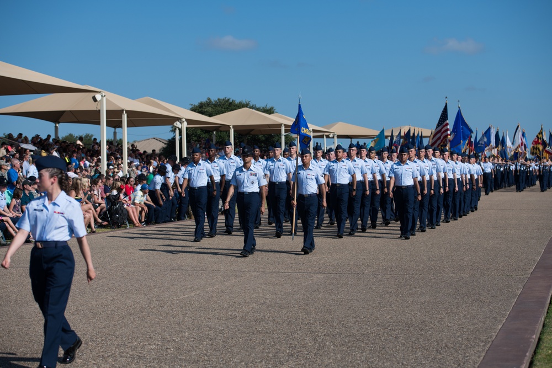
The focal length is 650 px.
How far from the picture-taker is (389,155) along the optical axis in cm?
1914

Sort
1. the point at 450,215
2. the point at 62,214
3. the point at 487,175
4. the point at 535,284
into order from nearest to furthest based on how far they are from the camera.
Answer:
the point at 62,214 → the point at 535,284 → the point at 450,215 → the point at 487,175

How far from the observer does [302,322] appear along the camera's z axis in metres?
6.28

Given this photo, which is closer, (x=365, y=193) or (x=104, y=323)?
(x=104, y=323)

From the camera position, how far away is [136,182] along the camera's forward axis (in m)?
17.9

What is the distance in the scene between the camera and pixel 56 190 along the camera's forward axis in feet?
16.6

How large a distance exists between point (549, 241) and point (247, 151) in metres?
5.89

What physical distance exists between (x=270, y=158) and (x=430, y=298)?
39.1 feet

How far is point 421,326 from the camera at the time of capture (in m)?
6.05

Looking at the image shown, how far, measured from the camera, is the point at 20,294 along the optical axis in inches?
307

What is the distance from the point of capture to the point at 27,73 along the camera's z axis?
15.4m

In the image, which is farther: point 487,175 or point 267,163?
point 487,175

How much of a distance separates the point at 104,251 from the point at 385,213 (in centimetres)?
811

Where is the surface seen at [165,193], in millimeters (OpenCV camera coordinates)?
(-3135, 267, 18500)

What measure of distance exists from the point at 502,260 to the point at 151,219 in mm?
10442

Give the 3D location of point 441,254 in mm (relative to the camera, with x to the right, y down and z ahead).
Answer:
(2774, 1172, 10867)

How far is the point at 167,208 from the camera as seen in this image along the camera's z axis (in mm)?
18484

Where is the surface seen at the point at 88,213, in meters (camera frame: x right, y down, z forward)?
(-4.13, 0.65, 14.27)

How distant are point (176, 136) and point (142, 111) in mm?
6386

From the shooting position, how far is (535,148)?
41.2 meters

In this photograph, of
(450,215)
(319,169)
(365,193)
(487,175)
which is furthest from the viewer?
(487,175)

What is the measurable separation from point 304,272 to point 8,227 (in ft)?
23.2

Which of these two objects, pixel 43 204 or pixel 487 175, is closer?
pixel 43 204
